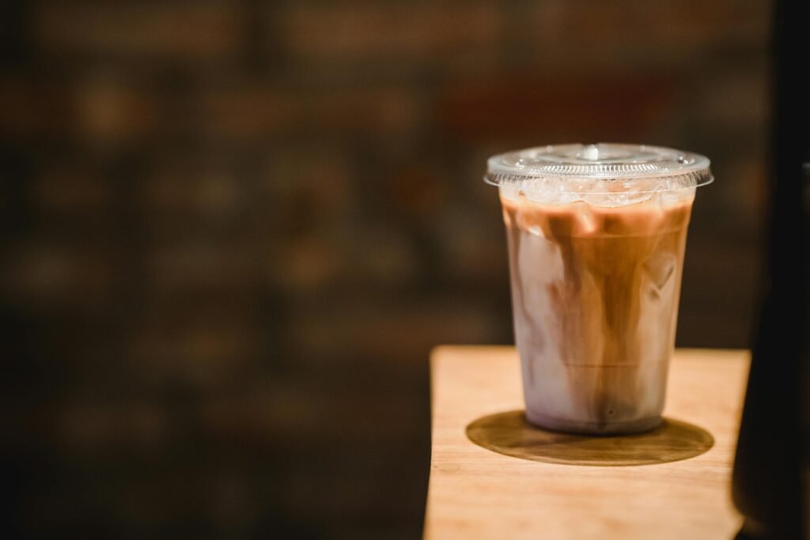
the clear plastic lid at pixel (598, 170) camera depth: 73 cm
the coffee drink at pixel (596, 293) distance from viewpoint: 75 cm
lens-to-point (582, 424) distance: 76 cm
